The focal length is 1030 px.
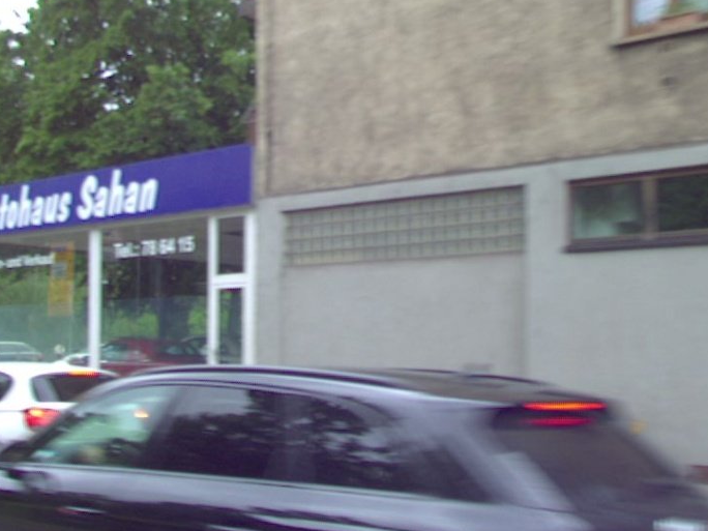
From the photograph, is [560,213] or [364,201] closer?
[560,213]

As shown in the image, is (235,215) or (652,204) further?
(235,215)

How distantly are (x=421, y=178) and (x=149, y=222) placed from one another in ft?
18.5

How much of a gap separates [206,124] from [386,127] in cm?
1436

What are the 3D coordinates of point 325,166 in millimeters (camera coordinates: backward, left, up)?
(-15032, 410, 1389)

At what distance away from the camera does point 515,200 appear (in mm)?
13102

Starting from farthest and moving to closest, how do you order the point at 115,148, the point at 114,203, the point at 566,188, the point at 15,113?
the point at 15,113 → the point at 115,148 → the point at 114,203 → the point at 566,188

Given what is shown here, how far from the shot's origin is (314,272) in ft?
49.6

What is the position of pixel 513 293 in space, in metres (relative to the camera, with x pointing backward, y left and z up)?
(-12.98, -2.02, -0.35)

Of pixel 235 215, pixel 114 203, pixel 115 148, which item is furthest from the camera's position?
pixel 115 148

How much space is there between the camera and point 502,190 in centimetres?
1328

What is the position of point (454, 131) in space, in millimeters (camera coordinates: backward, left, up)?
(-13662, -1330, 1701)

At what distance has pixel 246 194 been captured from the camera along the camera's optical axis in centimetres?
1590

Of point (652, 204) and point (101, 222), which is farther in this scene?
point (101, 222)

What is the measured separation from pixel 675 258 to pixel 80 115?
19.9 metres

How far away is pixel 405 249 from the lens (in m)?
14.1

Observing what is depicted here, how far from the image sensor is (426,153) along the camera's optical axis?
1390 cm

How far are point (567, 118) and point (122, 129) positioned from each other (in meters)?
16.1

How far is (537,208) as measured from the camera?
41.8 ft

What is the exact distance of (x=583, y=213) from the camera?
42.0ft

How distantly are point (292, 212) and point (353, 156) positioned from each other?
4.66 ft

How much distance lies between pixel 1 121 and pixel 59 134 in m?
2.00

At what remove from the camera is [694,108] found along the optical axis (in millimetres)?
11586
